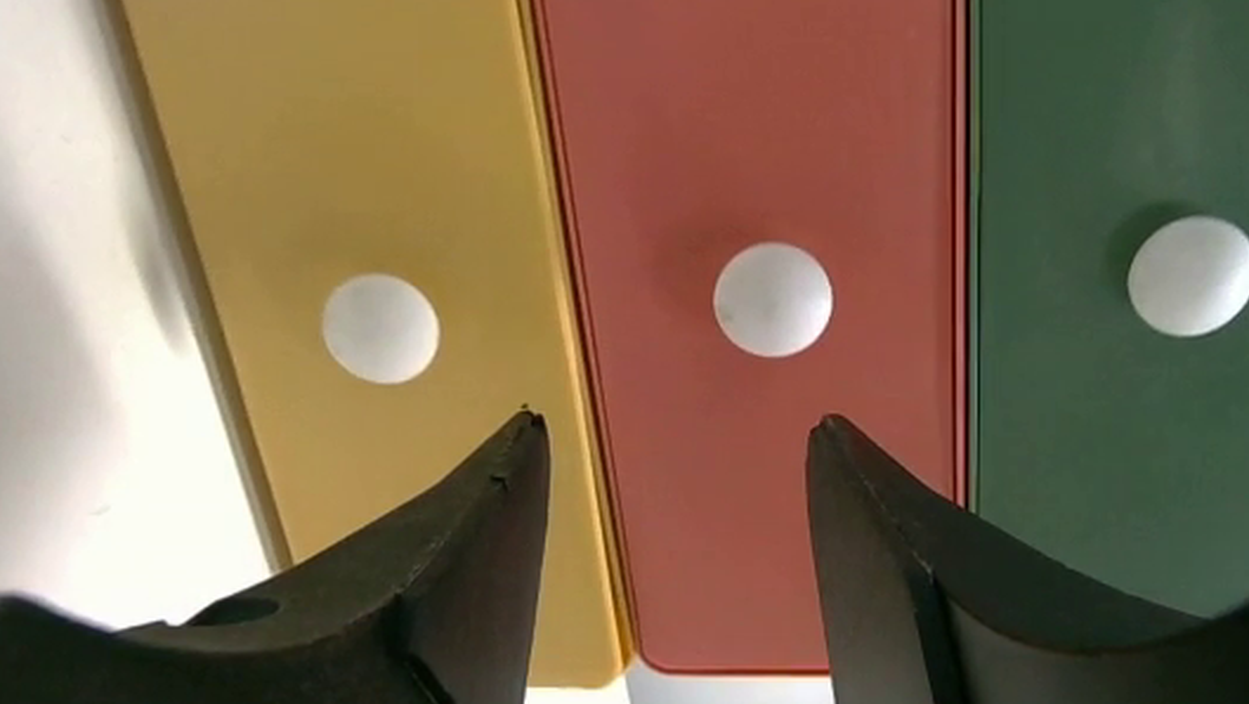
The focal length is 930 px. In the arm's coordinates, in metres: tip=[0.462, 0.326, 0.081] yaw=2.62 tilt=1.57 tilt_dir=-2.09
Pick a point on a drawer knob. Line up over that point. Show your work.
Drawer knob: pixel (1193, 272)
Going straight down, the gripper lands at: (129, 476)
Error right in the image ≈ 0.003 m
Error up in the image ≈ 0.026 m
Image right, in the arm's axes = (cos(yaw), sin(yaw)) = (cos(2.62), sin(2.62)) = (-0.867, 0.498)
Image up, in the arm's axes = (-sin(yaw), cos(yaw)) = (-0.498, -0.867)
Move = error right × image right + error up × image up = 0.003 × (-0.867, 0.498) + 0.026 × (-0.498, -0.867) = (-0.016, -0.021) m
Goal = tip + move = (0.462, 0.326) + (-0.016, -0.021) = (0.446, 0.305) m
Distance to move = √((-0.016)² + (-0.021)²) = 0.026 m
Already lined up (within 0.02 m)? 0.026 ≥ 0.02, so no
